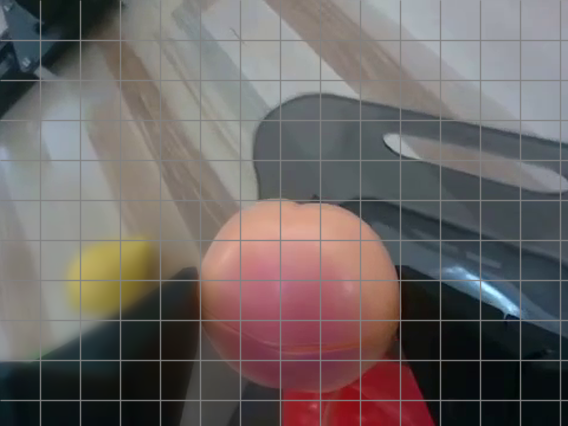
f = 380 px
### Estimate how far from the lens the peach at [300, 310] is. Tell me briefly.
Depth: 3.3 inches.

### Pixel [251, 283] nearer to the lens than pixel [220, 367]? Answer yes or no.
yes

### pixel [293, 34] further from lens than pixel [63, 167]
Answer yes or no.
no

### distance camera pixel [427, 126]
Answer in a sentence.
It's roughly 4.9 inches from the lens.

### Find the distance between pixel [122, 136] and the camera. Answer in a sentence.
It's roughly 11.5 inches from the lens.

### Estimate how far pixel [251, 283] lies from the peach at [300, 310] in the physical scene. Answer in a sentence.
The distance is about 0.5 inches.

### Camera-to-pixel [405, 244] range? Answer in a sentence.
The camera is 7.5 inches from pixel [405, 244].

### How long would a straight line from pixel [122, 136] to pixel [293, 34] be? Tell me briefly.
Roughly 5.9 inches in a straight line.

